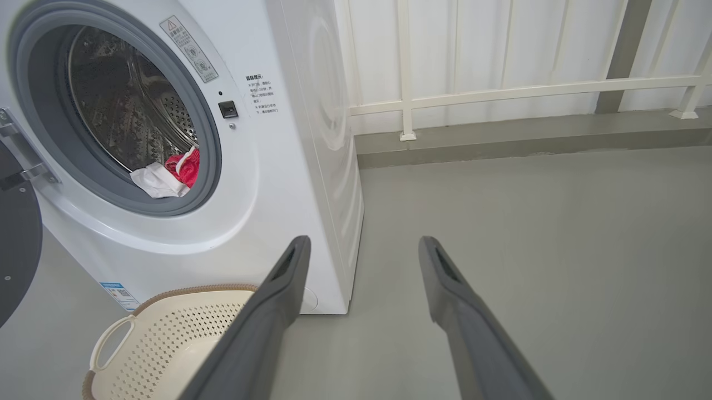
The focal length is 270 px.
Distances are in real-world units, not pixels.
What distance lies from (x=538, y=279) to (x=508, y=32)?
40.77 inches

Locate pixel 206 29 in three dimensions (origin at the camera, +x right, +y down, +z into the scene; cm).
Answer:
(-17.9, -23.3, 31.8)

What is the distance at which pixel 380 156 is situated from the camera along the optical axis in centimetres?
129.5

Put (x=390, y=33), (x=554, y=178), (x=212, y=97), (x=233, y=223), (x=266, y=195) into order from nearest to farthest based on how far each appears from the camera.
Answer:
(x=212, y=97) → (x=266, y=195) → (x=233, y=223) → (x=554, y=178) → (x=390, y=33)

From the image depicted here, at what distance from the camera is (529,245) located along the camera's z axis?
0.759 m

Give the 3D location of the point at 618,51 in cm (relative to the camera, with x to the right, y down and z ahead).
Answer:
(105.7, -69.5, 103.5)

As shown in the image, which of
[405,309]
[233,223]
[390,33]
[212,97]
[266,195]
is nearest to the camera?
[212,97]

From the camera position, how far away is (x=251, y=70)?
0.341m

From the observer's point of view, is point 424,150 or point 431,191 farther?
point 424,150

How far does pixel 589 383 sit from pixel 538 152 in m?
0.997

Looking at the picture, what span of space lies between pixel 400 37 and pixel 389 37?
0.100 metres

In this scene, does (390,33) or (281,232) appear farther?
(390,33)

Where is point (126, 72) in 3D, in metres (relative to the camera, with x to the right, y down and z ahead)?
(-0.617, -0.408, 0.708)

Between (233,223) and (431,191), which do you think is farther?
(431,191)

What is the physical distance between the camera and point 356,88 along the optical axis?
4.331 feet

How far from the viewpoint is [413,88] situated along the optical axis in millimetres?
1292

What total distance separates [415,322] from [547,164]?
943 mm

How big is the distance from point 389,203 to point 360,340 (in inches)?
22.64

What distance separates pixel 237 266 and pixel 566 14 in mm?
1462

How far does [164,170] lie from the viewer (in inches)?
21.97

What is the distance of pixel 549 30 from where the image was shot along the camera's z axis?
1.068m

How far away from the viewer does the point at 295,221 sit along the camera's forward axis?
1.567ft

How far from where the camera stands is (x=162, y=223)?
0.545 metres
